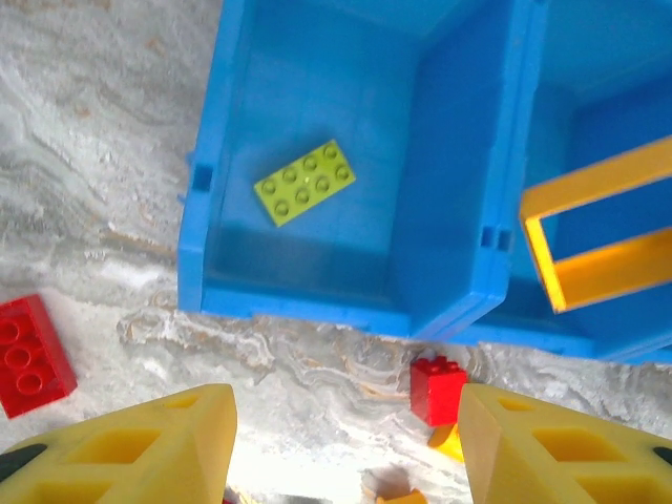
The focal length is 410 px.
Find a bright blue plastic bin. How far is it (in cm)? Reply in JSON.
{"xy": [421, 86], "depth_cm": 30.6}
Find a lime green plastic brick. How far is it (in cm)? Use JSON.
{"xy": [301, 184], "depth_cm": 27.5}
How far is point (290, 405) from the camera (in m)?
0.30
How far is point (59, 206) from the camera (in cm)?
25.6
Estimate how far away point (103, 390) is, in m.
0.26
